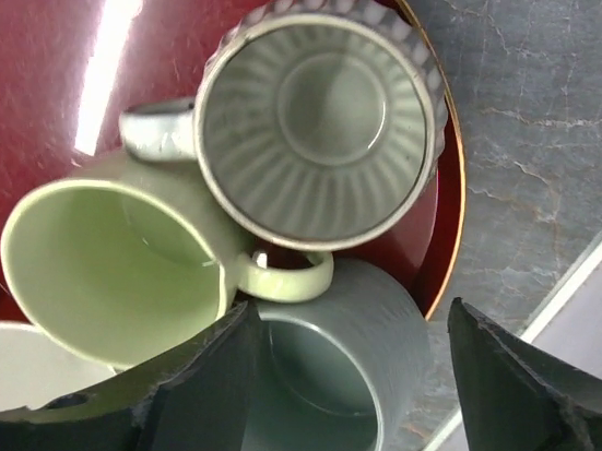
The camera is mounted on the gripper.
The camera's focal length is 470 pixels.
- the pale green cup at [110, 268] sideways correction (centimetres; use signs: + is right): -12
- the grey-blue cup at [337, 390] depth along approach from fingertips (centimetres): 3
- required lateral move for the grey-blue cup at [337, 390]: left
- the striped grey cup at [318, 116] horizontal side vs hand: left
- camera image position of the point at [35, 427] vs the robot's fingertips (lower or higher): lower
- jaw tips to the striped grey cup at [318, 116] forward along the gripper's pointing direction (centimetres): 11
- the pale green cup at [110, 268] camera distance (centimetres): 23
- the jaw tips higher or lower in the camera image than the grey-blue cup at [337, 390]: higher
